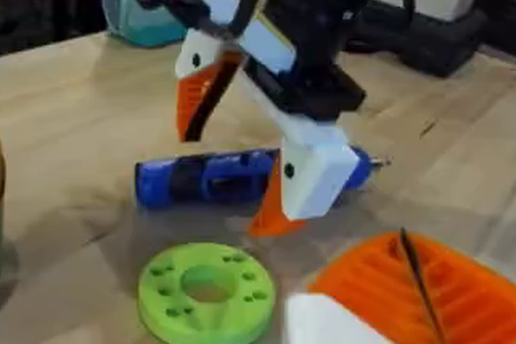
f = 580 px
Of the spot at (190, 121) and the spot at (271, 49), the spot at (190, 121) is lower.
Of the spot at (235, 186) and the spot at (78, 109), the spot at (78, 109) is lower.
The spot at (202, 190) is 2.1cm above the table.
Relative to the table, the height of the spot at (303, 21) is 17.3cm.
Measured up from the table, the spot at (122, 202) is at 0.0cm.
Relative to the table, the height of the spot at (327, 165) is 10.3cm.
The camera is 27.7cm above the table.
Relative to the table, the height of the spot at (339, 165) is 10.1cm.
